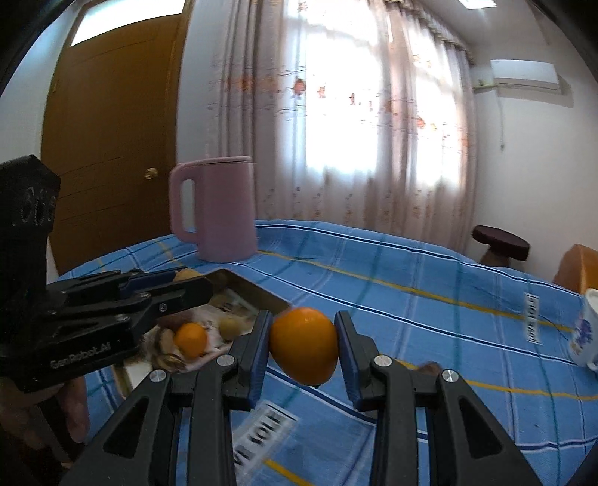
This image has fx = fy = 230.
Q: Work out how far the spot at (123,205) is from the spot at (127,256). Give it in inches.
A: 26.1 in
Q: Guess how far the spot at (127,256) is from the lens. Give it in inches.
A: 15.8 in
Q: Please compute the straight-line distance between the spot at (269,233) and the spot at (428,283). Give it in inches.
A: 14.5 in
